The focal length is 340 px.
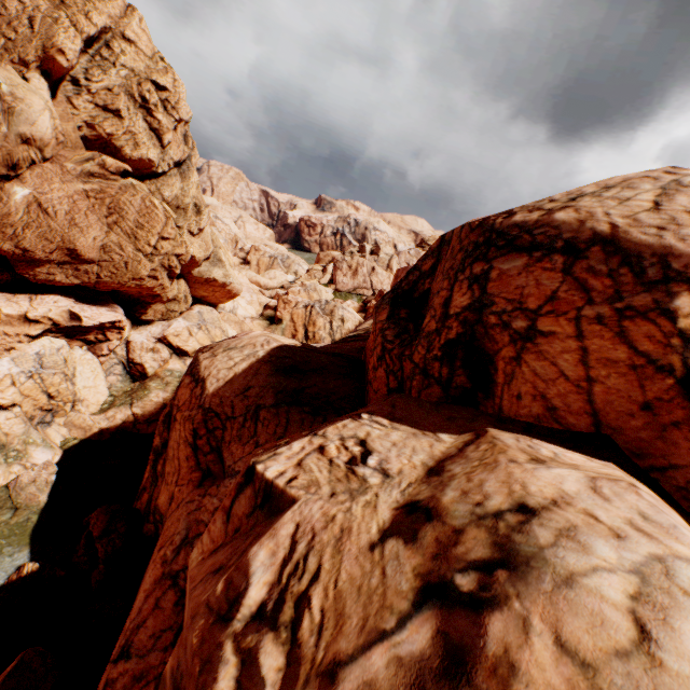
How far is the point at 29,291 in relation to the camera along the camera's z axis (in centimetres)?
2611

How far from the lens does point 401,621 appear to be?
3.77 m

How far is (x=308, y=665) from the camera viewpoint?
3.72 m

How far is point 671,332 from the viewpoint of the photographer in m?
6.13

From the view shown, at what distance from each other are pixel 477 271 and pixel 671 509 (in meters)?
6.33

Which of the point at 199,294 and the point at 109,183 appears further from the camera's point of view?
the point at 199,294

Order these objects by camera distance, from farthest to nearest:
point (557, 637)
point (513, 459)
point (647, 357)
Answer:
point (647, 357)
point (513, 459)
point (557, 637)

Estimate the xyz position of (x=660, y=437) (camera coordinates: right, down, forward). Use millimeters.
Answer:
(5766, 1686, 6309)

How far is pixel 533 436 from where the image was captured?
7258 mm

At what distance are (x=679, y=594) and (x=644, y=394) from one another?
406cm

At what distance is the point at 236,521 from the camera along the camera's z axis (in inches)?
276

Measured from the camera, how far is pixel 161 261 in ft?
101

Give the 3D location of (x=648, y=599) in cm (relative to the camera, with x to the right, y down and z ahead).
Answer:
(297, 249, 337)

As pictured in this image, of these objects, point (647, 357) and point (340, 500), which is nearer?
point (340, 500)

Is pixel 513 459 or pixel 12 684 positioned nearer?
pixel 513 459

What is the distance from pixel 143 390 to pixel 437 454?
31628 mm

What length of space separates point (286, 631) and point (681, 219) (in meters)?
10.1

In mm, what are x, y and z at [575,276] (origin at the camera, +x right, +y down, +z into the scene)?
(5030, -1496, 7539)

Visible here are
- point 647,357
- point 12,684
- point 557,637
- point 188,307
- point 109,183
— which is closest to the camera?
point 557,637

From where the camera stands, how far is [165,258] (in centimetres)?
3103

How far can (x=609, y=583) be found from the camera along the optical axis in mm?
3516

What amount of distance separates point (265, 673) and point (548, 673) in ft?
9.33

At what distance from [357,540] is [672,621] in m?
3.43
